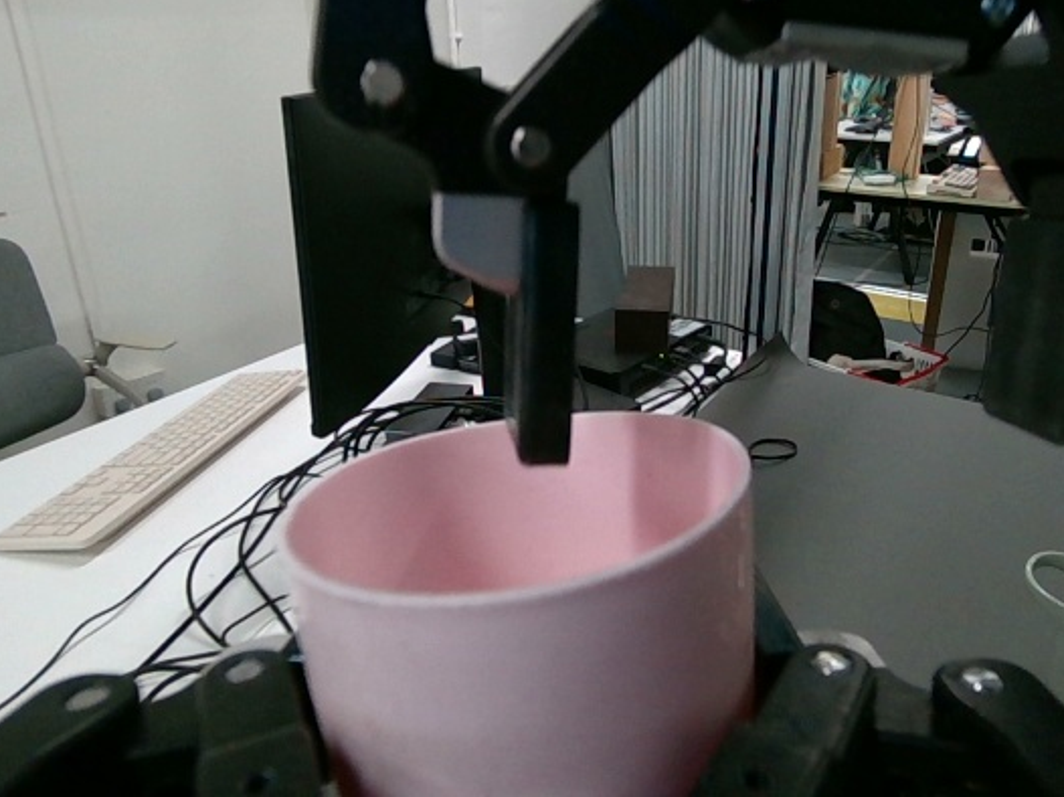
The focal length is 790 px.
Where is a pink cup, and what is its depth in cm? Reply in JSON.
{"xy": [518, 630], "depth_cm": 8.8}
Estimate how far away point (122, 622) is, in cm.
72.3
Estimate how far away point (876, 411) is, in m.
1.093
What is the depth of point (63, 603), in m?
0.750
